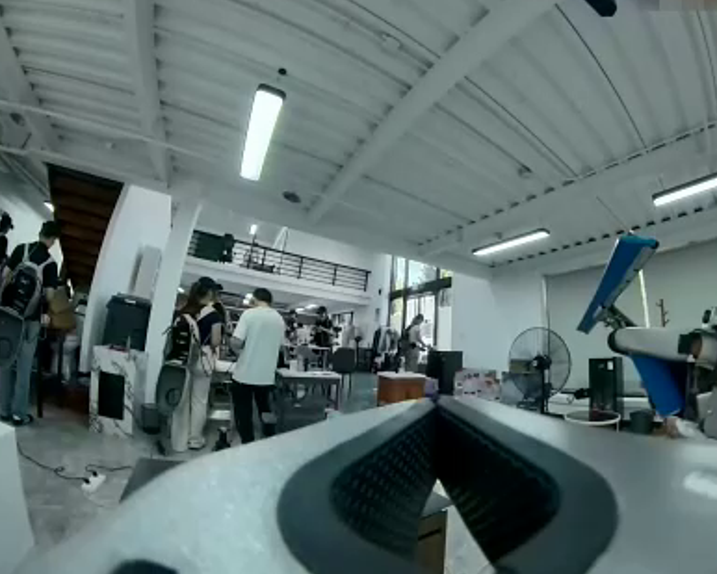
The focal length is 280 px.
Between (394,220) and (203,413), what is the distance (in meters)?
3.23

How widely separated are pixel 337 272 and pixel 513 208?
4.73 meters

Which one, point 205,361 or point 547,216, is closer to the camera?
point 205,361

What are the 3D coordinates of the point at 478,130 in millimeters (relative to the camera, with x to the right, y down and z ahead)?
(929, -1279, 1931)

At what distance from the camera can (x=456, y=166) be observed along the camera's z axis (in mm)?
2451

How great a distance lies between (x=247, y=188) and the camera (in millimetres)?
3477

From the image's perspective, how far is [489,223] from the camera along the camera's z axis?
3317mm

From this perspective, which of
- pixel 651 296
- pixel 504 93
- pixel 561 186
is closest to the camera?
pixel 504 93

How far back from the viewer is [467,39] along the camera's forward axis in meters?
1.17

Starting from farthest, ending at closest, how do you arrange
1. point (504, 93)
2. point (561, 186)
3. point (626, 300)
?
1. point (626, 300)
2. point (561, 186)
3. point (504, 93)

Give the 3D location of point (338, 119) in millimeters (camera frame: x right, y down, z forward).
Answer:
(-207, -1366, 2119)

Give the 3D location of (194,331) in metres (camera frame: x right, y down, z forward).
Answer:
(-1.524, 0.416, 2.523)

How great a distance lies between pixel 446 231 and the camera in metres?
3.94

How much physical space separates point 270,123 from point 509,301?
185.03 inches

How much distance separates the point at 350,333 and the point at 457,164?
4.96 meters

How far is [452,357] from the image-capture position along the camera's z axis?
5072mm

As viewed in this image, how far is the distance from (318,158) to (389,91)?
1123 mm

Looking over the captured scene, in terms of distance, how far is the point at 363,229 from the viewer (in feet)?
14.02

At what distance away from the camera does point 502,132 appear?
1883 millimetres

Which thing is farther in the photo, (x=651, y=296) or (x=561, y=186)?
(x=651, y=296)

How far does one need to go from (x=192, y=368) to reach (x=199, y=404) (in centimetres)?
36.4

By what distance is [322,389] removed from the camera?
4328 millimetres
